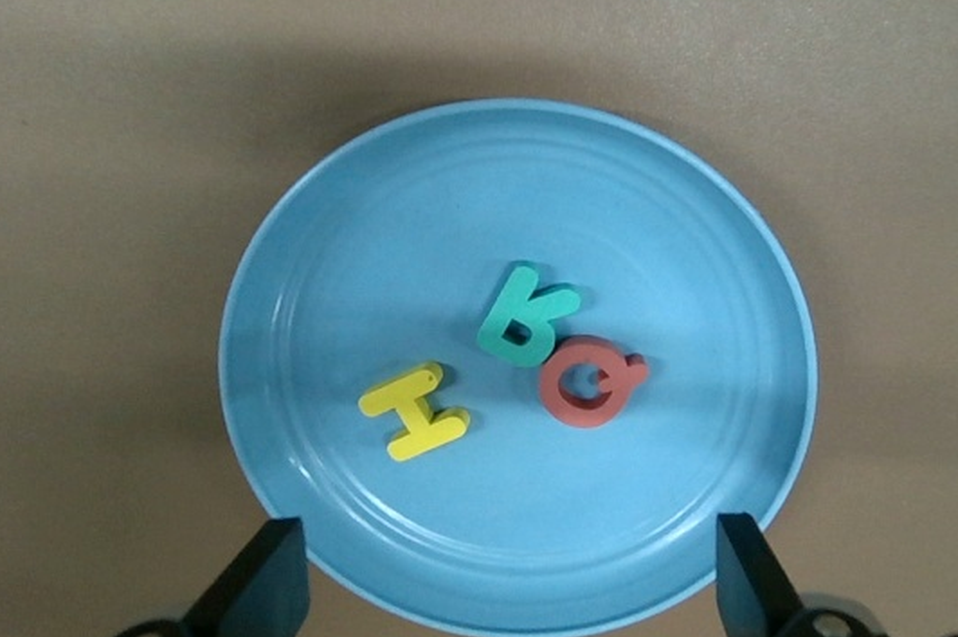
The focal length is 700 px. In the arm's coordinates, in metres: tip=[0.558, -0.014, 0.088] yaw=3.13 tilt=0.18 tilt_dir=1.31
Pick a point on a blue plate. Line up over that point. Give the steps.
Blue plate: pixel (663, 234)
Where the gripper would land: (535, 378)
Gap right in the picture ≈ 0.042 m
Gap up in the picture ≈ 0.049 m
Picture right, in the arm's axes = (cos(yaw), sin(yaw)) = (cos(3.13), sin(3.13)) = (-1.000, 0.012)
Picture up, in the arm's axes = (-sin(yaw), cos(yaw)) = (-0.012, -1.000)
Move = gap right · picture right + gap up · picture up = 0.042 · (-1.000, 0.012) + 0.049 · (-0.012, -1.000) = (-0.043, -0.048) m
Goal = tip + move = (0.558, -0.014) + (-0.043, -0.048) = (0.515, -0.062) m
Length of the move = √((-0.043)² + (-0.048)²) = 0.064 m
Lined up before the move (within 0.02 m)? 0.064 ≥ 0.02, so no
